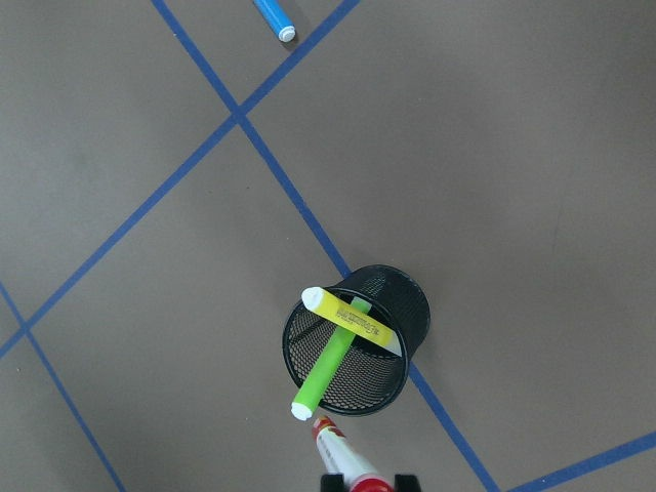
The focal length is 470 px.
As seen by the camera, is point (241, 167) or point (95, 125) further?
point (95, 125)

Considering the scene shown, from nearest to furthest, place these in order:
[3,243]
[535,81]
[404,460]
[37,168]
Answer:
[535,81], [404,460], [37,168], [3,243]

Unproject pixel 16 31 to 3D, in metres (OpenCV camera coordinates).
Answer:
(-0.340, -0.233, 0.513)

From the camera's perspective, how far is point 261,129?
0.420m

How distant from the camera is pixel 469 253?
36.9 cm

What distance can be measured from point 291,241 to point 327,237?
0.116 ft

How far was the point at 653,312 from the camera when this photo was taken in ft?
1.075

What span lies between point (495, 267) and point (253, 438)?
29.5 centimetres

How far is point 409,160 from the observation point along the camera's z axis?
37.5 cm

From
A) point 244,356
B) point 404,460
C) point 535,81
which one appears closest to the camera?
point 535,81

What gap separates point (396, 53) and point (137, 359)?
41.1 centimetres

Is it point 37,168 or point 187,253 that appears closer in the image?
point 187,253

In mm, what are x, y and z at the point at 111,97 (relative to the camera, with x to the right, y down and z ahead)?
(-220, -148, 478)

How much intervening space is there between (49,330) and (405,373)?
468 millimetres

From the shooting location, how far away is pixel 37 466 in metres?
0.624

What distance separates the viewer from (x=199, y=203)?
458 millimetres

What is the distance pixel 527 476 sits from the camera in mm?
378

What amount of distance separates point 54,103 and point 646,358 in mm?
596

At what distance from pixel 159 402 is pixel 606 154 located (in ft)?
1.593

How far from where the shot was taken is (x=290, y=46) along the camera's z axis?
0.398 meters

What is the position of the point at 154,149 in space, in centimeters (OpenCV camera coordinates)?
(-17.2, -9.4, 46.8)

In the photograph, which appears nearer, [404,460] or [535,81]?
[535,81]

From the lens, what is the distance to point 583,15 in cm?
31.6
